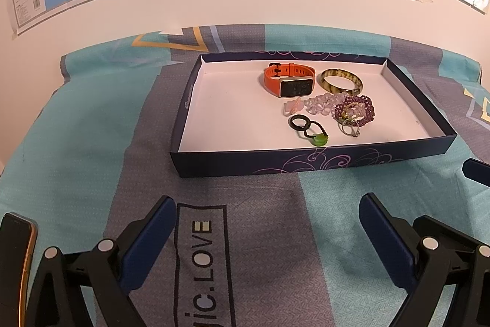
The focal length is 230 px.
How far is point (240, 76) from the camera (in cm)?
30.4
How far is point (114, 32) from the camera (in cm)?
33.1
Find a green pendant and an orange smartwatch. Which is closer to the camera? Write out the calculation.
Green pendant: at (319, 139), depth ~ 21.6 cm
Orange smartwatch: at (298, 84), depth ~ 26.3 cm
Compare the depths: 21.6 < 26.3
Answer: green pendant
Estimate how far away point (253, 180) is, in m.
0.189
